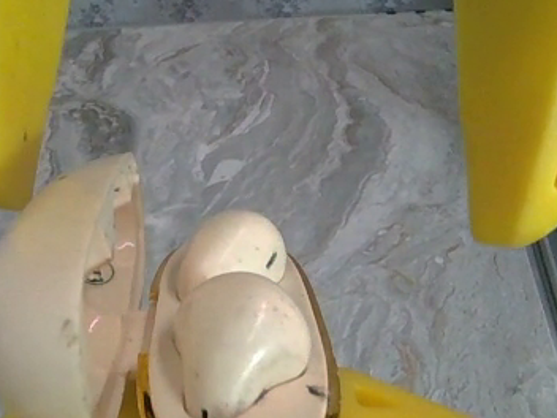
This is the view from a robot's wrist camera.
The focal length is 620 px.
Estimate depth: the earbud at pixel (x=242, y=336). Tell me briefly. Looks like 0.063 metres.
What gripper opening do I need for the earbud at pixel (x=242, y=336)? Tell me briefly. 0.014 metres
